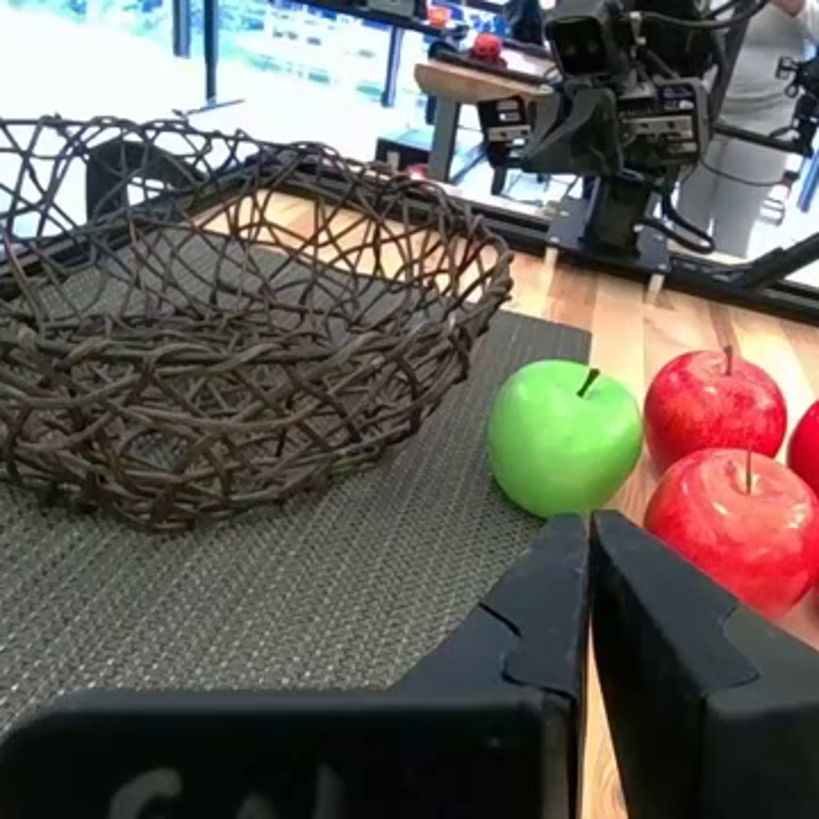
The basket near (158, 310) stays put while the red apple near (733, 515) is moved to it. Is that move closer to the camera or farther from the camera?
farther
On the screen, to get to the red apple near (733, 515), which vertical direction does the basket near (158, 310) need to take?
down
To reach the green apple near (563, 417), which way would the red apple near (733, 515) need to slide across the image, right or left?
left
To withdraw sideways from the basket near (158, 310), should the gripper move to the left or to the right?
right
